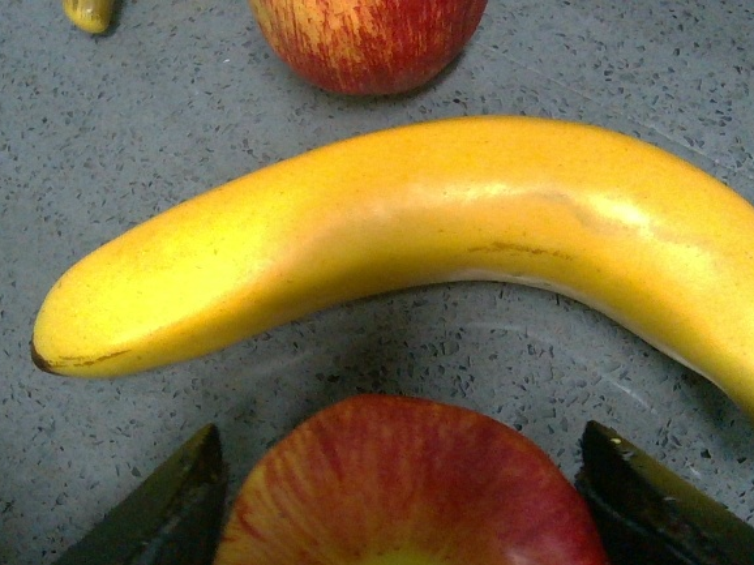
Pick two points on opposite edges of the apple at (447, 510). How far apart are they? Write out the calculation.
Real size: about 5.2 cm
Edge pixels: (232, 510), (587, 510)
Size in pixels = 587 - 232 = 355 px
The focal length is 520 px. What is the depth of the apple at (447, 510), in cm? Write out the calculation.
Depth = focal length * real size / size in pixels = 520 * 5.2 / 355 = 7.6 cm
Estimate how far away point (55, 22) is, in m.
0.200
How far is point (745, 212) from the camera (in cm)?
11.0
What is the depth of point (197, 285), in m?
0.123
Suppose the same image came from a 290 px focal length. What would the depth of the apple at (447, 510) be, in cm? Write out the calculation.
Depth = focal length * real size / size in pixels = 290 * 5.2 / 355 = 4.2 cm
